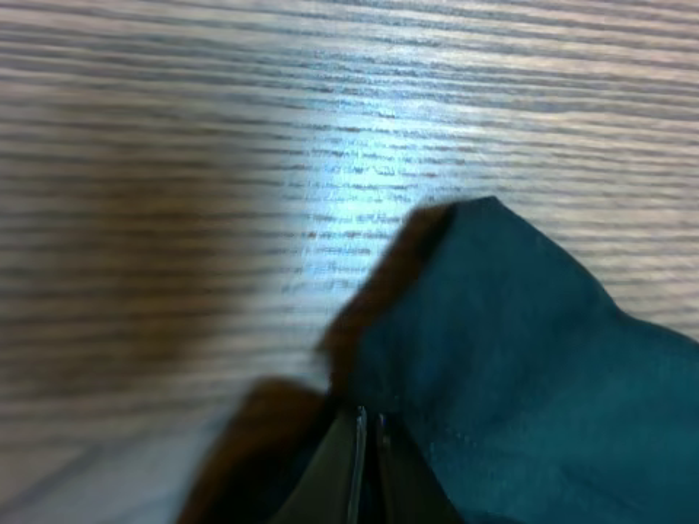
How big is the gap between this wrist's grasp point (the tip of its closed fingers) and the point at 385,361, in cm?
2.5

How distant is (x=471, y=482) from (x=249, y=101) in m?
0.113

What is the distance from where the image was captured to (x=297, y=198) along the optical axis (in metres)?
0.114

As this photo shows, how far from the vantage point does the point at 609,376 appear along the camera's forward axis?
0.129 m

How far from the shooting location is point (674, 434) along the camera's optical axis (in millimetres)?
136

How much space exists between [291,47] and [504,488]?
0.127 m

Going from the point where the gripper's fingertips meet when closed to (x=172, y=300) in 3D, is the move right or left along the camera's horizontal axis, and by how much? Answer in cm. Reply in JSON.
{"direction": "left", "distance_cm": 4.5}

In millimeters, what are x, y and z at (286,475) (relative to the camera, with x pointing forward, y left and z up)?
(120, 16, -54)

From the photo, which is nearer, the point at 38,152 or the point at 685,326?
the point at 38,152

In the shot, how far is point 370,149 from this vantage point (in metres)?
0.116

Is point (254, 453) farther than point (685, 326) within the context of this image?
No

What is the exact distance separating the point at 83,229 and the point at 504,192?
0.333 ft

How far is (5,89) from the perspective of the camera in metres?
0.100

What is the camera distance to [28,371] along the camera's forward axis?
107mm

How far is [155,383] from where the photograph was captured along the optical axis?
0.112 metres

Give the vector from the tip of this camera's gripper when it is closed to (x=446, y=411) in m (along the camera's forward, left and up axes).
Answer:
(0.027, -0.021, -0.005)

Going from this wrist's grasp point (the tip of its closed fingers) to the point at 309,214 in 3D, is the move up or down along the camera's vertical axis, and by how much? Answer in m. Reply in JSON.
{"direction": "up", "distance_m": 0.045}

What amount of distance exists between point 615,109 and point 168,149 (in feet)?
0.384

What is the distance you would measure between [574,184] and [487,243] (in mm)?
32

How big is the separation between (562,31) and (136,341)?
0.434ft

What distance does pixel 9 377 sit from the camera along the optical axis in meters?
0.106

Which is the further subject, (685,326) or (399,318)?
(685,326)

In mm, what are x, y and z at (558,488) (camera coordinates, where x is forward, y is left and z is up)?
(132, -60, -65)

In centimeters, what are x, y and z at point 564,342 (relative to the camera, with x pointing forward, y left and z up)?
(12.5, -5.8, -2.2)

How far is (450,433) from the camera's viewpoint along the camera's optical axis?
123 millimetres
